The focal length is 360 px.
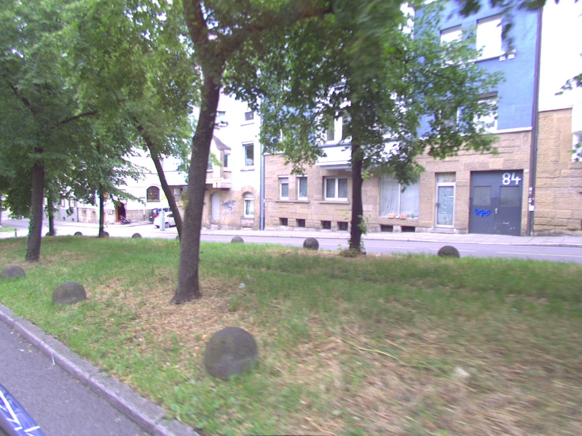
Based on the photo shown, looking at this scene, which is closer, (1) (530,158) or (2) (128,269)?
(2) (128,269)

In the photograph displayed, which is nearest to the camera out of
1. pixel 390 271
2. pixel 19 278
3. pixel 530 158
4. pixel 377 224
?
pixel 390 271

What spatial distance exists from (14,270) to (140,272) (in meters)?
4.75

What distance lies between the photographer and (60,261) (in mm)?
10350

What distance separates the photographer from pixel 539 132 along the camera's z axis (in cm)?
1470

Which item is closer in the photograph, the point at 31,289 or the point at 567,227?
the point at 31,289

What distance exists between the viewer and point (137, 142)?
44.5 feet

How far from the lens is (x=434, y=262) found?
699cm

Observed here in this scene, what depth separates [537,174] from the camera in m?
14.9

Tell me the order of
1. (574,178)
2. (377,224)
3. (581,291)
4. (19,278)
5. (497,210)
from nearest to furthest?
(581,291)
(19,278)
(574,178)
(497,210)
(377,224)

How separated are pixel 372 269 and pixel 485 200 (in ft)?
39.8

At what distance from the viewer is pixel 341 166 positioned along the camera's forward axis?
2014 centimetres

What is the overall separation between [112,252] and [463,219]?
14.7 meters

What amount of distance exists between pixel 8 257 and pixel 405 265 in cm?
1333

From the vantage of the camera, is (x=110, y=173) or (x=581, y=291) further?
(x=110, y=173)

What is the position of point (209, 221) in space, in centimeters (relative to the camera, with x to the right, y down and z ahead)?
(-669, 25, 2966)

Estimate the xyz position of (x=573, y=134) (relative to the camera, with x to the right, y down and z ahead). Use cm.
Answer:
(1092, -313, 1402)

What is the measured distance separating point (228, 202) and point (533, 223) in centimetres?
1982

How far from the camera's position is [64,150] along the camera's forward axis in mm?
9756

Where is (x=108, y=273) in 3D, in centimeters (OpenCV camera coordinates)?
(-384, 114, 764)

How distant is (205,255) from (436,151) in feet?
20.1

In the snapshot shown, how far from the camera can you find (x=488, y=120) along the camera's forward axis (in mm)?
6819

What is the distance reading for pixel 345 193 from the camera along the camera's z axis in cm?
2146
